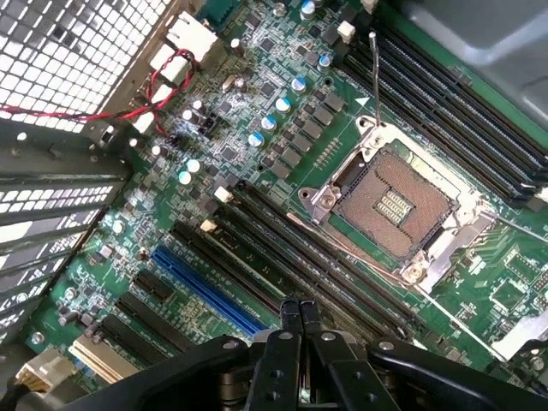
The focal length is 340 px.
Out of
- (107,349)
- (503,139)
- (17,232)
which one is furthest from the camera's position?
(107,349)

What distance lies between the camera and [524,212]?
0.203m

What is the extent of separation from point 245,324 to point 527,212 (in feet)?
0.610

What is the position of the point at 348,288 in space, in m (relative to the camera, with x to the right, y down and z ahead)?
(0.046, 0.050, 0.210)

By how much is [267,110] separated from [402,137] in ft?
0.275

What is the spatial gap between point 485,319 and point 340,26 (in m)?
0.203

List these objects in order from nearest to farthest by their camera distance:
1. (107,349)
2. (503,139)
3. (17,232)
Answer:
(17,232)
(503,139)
(107,349)

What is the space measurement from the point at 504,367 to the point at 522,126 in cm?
15.1

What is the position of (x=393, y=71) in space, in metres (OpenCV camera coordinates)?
(0.071, -0.082, 0.199)

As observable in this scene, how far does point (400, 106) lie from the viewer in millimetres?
199

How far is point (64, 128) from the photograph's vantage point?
166 mm

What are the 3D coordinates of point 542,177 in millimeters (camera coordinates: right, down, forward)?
(154, -18, 191)

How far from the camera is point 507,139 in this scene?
199mm

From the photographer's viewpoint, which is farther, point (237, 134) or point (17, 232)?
point (237, 134)

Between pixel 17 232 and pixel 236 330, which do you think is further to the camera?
pixel 236 330

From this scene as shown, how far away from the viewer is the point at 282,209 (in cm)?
21.0

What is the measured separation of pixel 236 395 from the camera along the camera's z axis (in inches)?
3.82

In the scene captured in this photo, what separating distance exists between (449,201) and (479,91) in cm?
6.8

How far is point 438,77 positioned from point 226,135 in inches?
5.18

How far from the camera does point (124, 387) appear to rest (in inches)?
3.11

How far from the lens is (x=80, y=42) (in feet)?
0.446

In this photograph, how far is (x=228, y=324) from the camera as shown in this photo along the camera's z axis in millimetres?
223
